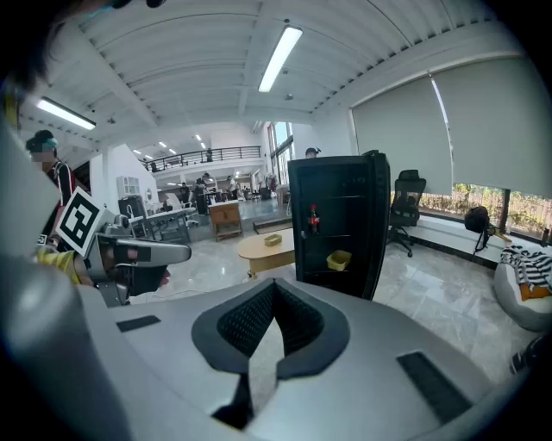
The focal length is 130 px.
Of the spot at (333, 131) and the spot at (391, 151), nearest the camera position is the spot at (391, 151).
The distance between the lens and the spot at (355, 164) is 16.8 in.
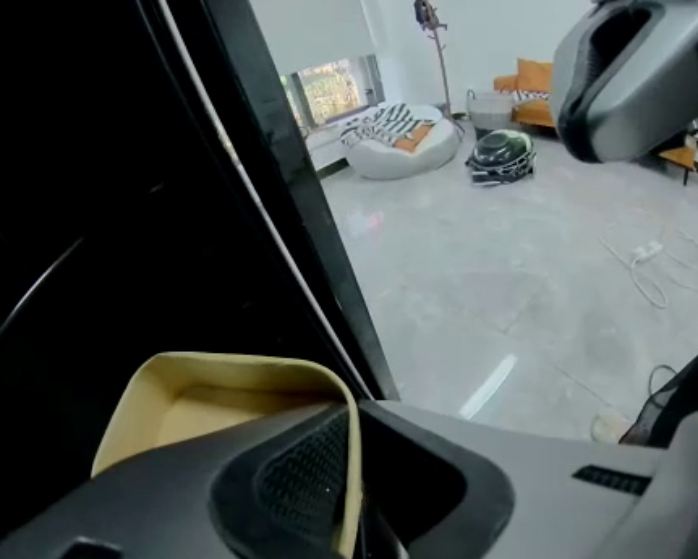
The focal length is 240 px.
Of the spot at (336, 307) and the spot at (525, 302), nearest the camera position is the spot at (336, 307).
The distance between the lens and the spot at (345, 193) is 62.8 in.
